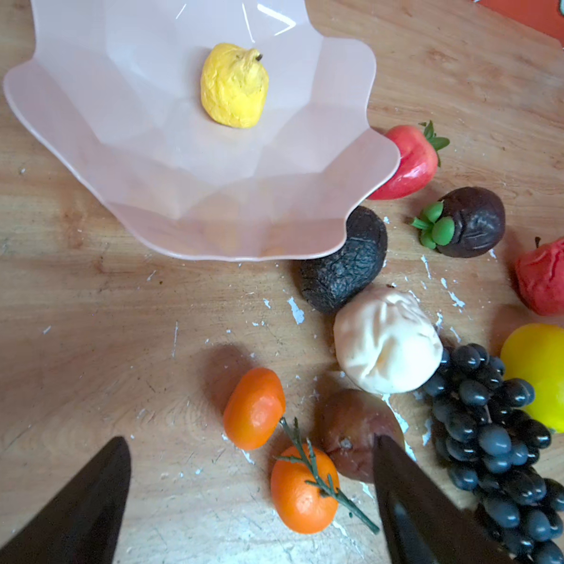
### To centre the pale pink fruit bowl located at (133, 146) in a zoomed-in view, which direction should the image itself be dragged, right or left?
Right

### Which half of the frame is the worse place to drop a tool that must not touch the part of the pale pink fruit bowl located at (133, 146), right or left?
Left

